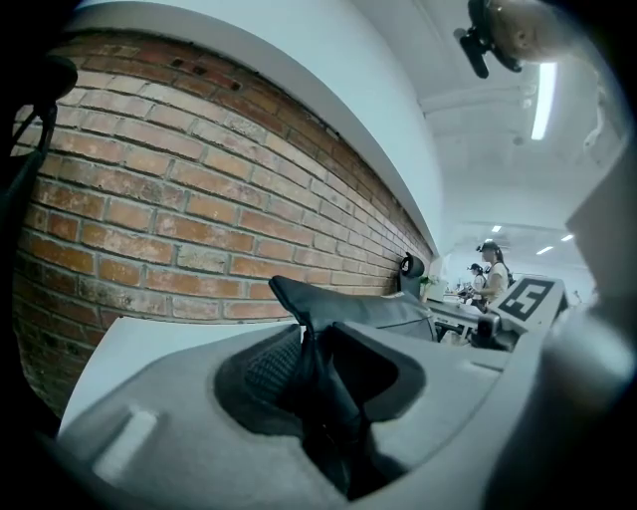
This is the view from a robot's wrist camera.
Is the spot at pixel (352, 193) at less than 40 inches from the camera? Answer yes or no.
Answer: yes
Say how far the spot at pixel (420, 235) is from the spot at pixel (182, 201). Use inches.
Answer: 74.4
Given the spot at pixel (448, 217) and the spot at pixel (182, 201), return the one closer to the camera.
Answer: spot at pixel (182, 201)
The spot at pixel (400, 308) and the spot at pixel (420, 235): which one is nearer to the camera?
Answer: spot at pixel (400, 308)
